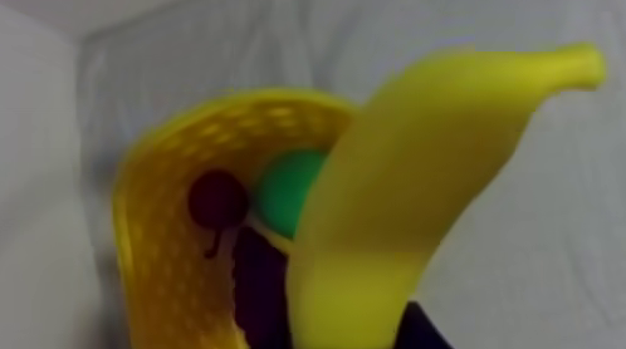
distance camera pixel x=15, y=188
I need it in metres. 0.356 metres
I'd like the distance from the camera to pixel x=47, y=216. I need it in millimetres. 384 millimetres
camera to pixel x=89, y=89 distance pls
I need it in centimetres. 47.8 centimetres
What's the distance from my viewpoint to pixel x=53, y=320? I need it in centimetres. 35.7 centimetres
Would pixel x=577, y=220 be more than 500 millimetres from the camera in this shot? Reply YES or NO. NO
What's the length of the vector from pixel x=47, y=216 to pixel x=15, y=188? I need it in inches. 1.6 inches
